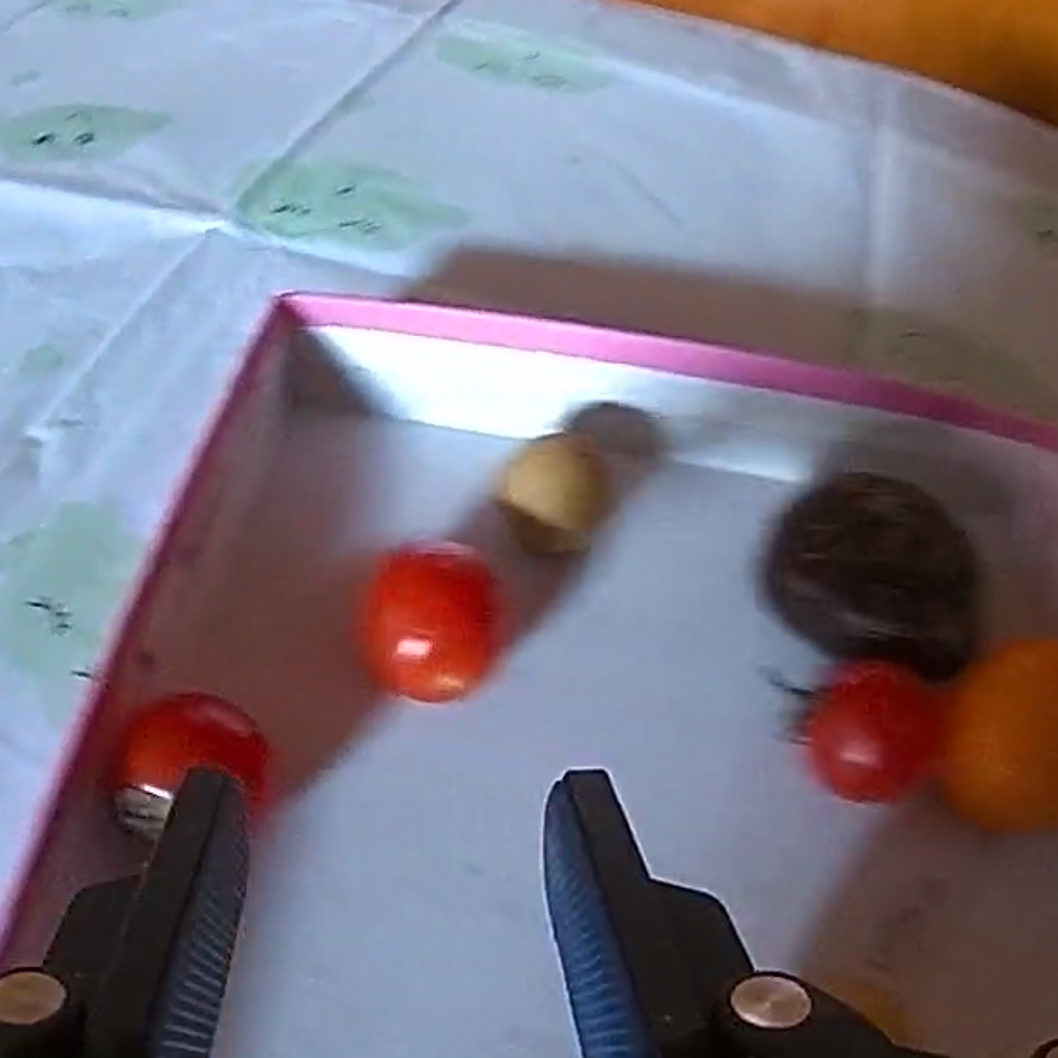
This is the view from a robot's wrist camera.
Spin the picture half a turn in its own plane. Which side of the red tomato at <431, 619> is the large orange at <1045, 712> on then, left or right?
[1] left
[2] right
[1] left
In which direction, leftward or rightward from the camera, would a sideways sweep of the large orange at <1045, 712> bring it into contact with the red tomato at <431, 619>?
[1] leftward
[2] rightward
[1] leftward
